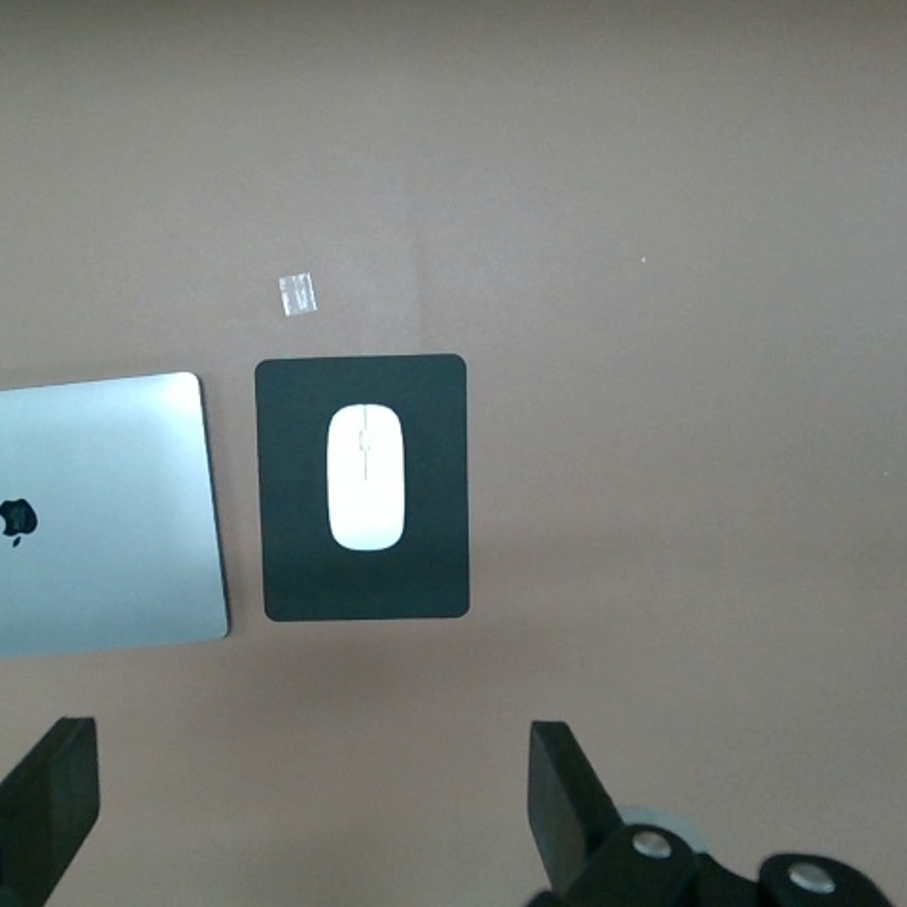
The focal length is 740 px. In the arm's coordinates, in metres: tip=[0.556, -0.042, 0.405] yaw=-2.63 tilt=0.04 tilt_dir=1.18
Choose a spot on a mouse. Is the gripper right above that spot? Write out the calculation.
Mouse: pixel (365, 452)
Spot straight below the gripper: (363, 484)
Offset right in the image ≈ 0.001 m
Offset up in the image ≈ 0.025 m
Image right, in the arm's axes = (cos(yaw), sin(yaw)) = (cos(-2.63), sin(-2.63)) = (-0.872, -0.490)
Image up, in the arm's axes = (-sin(yaw), cos(yaw)) = (0.490, -0.872)
Move = offset right · image right + offset up · image up = 0.001 · (-0.872, -0.490) + 0.025 · (0.490, -0.872) = (0.011, -0.022) m
New position = tip + move = (0.556, -0.042) + (0.011, -0.022) = (0.567, -0.064) m
Length of the move = √(0.011² + (-0.022)²) = 0.025 m
Lined up (within 0.02 m)? 0.025 ≥ 0.02, so no
